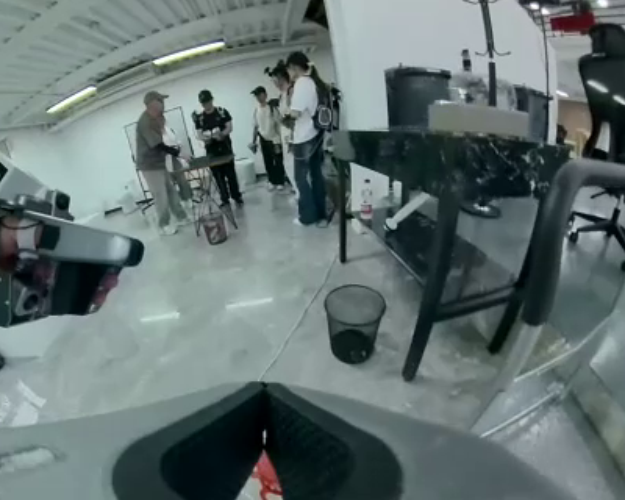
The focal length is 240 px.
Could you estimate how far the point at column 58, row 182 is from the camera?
Around 3.23 m.

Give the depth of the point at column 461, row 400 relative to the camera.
Around 0.74 m.

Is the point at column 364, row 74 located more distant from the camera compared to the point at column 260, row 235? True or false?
False.

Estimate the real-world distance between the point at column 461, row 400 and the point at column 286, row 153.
Around 2.64 m.

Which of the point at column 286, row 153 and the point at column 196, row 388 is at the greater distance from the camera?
The point at column 286, row 153.

